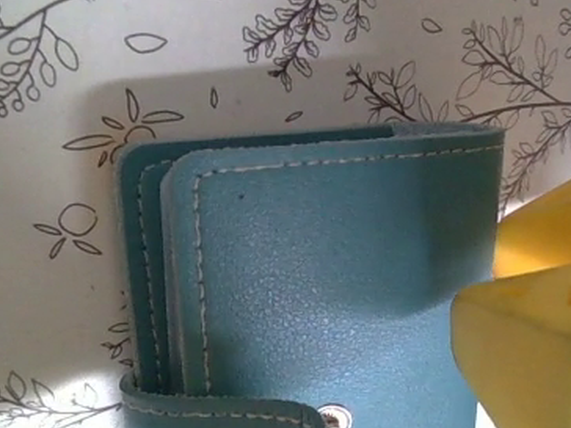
depth of the spot at column 162, row 405
Use inches.
The camera is 3.9 inches from the spot at column 162, row 405.
Of the spot at column 356, row 123 and the spot at column 496, row 340, which is a longer way from the camera?
The spot at column 356, row 123, by depth.
From this vantage point, how far off is the spot at column 408, row 292 in inches?
4.4 inches, roughly.
Give me the range from the camera to the spot at column 239, row 223. Use inches.
The spot at column 239, row 223 sits about 3.7 inches away.
What distance separates the spot at column 317, row 292 from the camera in inches?
Looks like 4.1 inches.
